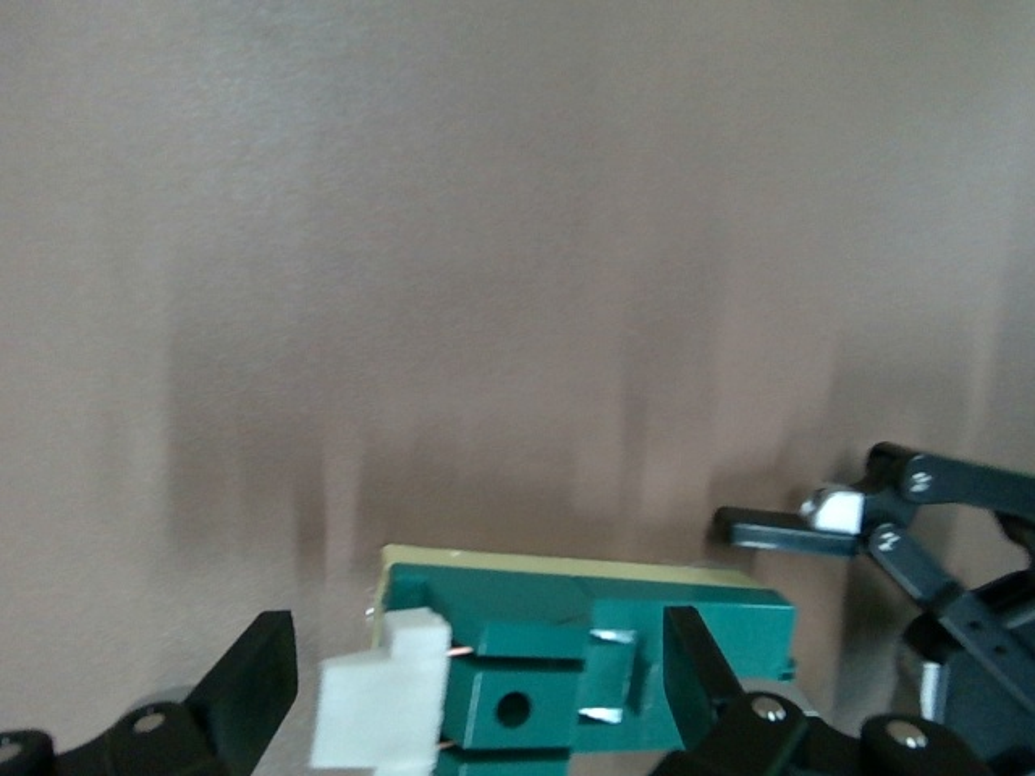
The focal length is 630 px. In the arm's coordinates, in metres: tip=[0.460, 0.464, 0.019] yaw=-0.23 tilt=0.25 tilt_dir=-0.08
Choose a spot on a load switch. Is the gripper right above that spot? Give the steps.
Load switch: at (582, 623)
Where the gripper would land: (480, 618)
Error right in the image ~ 0.020 m
Error up in the image ~ 0.007 m
Image right, in the arm's axes = (cos(yaw), sin(yaw)) = (cos(-0.23), sin(-0.23)) = (0.974, -0.228)
Image up, in the arm's axes = (-sin(yaw), cos(yaw)) = (0.228, 0.974)
Move = error right * image right + error up * image up = 0.020 * (0.974, -0.228) + 0.007 * (0.228, 0.974) = (0.021, 0.002) m
Goal = tip + move = (0.460, 0.464) + (0.021, 0.002) = (0.481, 0.466) m
Distance to move = sqrt(0.021**2 + 0.002**2) = 0.021 m
Lined up (within 0.02 m)? 0.021 >= 0.02, so no
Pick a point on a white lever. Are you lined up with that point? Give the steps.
White lever: at (380, 710)
Where the gripper would land: (480, 618)
Error right in the image ~ -0.027 m
Error up in the image ~ -0.004 m
Image right, in the arm's axes = (cos(yaw), sin(yaw)) = (cos(-0.23), sin(-0.23)) = (0.974, -0.228)
Image up, in the arm's axes = (-sin(yaw), cos(yaw)) = (0.228, 0.974)
Move = error right * image right + error up * image up = -0.027 * (0.974, -0.228) + (-0.004) * (0.228, 0.974) = (-0.027, 0.002) m
Goal = tip + move = (0.460, 0.464) + (-0.027, 0.002) = (0.433, 0.466) m
Distance to move = sqrt((-0.027)**2 + 0.002**2) = 0.027 m
Lined up (within 0.02 m)? 0.027 >= 0.02, so no
